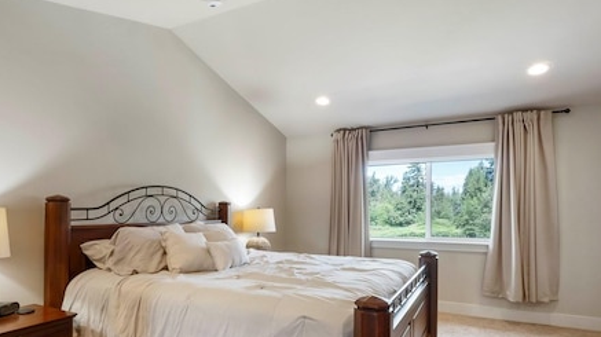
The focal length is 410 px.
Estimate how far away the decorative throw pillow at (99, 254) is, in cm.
293.2
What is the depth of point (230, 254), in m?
3.19
